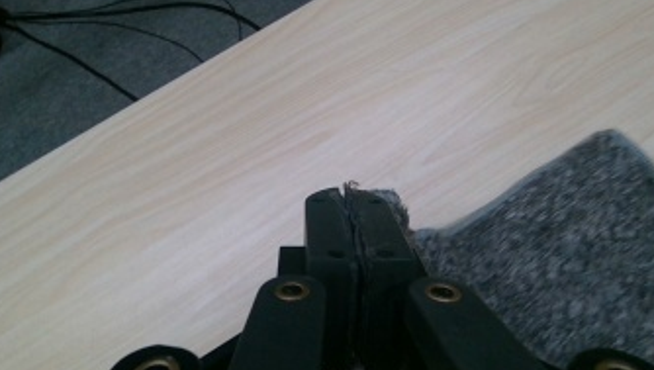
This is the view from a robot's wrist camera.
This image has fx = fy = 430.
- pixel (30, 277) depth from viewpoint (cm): 27.7
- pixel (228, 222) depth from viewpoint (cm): 27.8
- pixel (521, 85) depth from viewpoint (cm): 29.7
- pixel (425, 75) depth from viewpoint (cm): 30.9
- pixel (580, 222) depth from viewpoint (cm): 25.1
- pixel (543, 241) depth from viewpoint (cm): 24.8
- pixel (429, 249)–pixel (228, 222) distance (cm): 12.9
